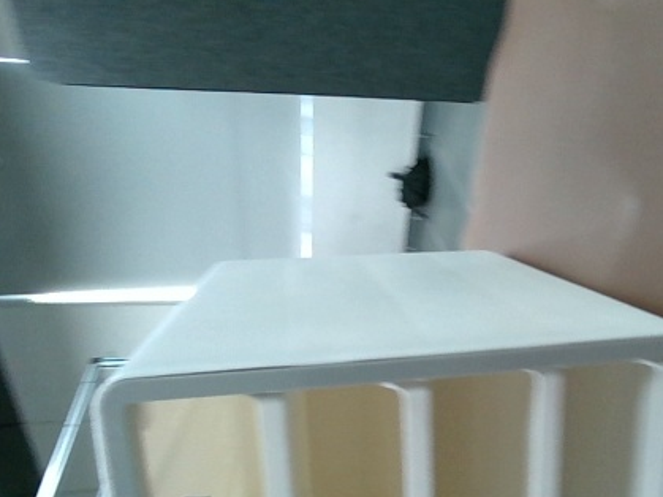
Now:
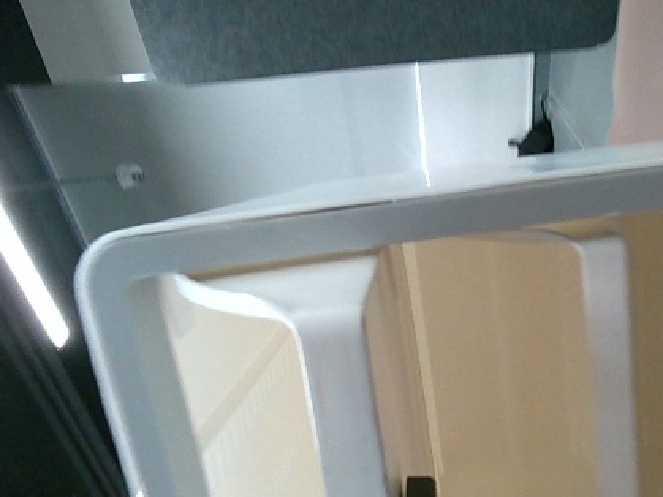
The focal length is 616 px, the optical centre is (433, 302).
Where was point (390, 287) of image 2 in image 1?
[288, 411]
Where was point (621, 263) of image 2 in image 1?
[428, 403]
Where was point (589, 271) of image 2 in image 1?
[409, 406]
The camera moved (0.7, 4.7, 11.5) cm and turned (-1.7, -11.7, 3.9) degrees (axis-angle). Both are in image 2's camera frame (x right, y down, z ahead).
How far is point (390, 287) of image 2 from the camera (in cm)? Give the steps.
In image 1: (288, 411)
Lens distortion: small
With the camera's turn undone = (288, 411) rotated by (1.7, 11.7, -3.9) degrees = (424, 395)
Disparity in y = 395 - 287 = 108 px
Pixels from centre = 395 - 302 = 93 px
Depth = (focal length · move down - pixels from centre · move ahead) / disparity = (616 · 4.7 - 93 · 11.5) / 108 = (2895.2 - 1069.5) / 108 = 1825.7 / 108 = 16.9 cm
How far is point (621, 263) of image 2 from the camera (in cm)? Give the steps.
In image 1: (428, 403)
Lens distortion: small
With the camera's turn undone = (428, 403) rotated by (1.7, 11.7, -3.9) degrees = (561, 382)
Disparity in y = 382 - 263 = 119 px
Pixels from centre = 382 - 302 = 80 px
Depth = (focal length · move down - pixels from centre · move ahead) / disparity = (616 · 4.7 - 80 · 11.5) / 119 = (2895.2 - 920) / 119 = 1975.2 / 119 = 16.6 cm
